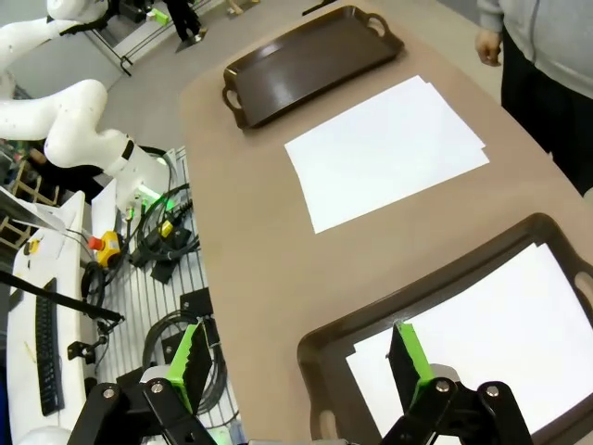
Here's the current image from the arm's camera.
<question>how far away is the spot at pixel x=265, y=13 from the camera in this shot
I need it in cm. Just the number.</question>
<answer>275.6</answer>
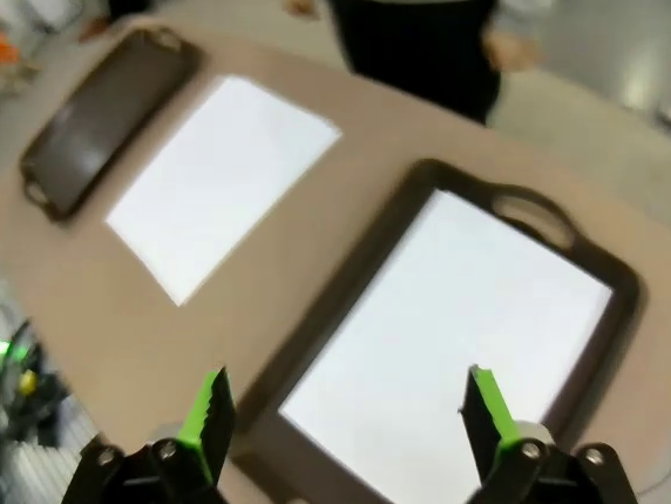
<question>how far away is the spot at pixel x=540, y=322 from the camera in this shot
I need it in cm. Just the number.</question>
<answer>38.0</answer>
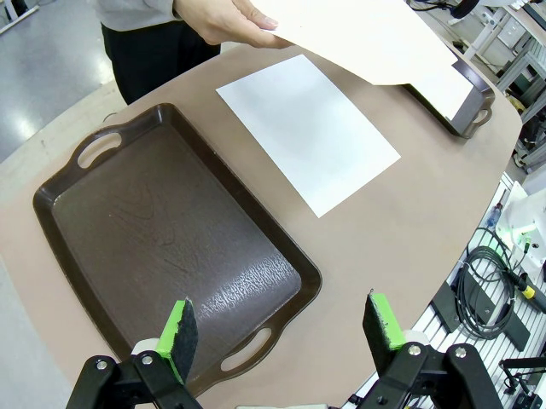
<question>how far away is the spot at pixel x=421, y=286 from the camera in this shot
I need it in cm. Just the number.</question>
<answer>45.7</answer>
